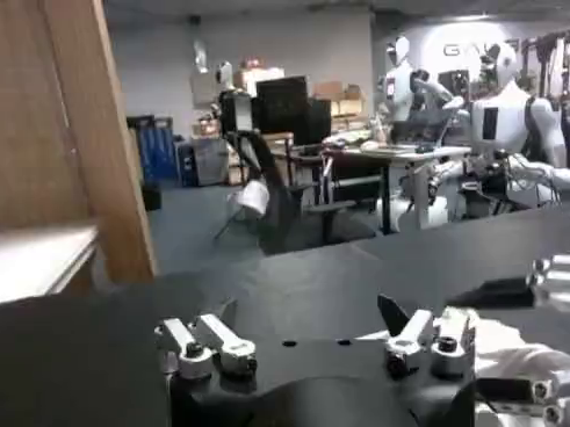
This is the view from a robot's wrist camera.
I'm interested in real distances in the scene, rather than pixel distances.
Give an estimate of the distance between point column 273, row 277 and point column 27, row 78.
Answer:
Roughly 1.150 meters
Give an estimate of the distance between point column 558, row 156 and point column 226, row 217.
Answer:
Roughly 3.312 meters
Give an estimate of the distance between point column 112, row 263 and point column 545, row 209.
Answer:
Roughly 1.153 meters
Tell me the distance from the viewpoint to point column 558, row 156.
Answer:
Roughly 1.751 meters
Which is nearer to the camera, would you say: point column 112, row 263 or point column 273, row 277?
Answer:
Point column 273, row 277
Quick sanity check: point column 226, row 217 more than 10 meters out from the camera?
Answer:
No
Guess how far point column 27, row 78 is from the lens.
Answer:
Roughly 1.214 meters
